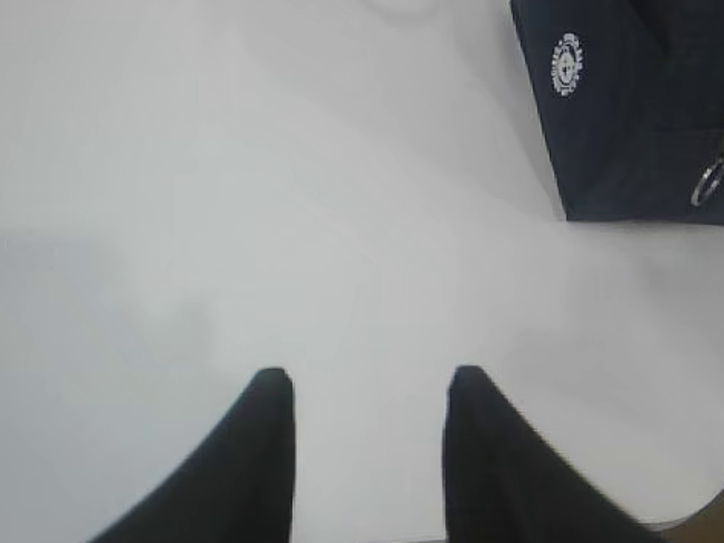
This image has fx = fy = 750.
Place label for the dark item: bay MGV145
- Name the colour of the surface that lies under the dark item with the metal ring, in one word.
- white
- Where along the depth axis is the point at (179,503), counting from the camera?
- Maybe 8.1 cm.
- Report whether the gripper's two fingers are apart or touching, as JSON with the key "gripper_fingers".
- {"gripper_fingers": "apart"}
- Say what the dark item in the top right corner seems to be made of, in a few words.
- dark woven fabric
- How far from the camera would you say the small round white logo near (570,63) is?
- Close to 40.5 cm.
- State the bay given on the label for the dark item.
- bay MGV145
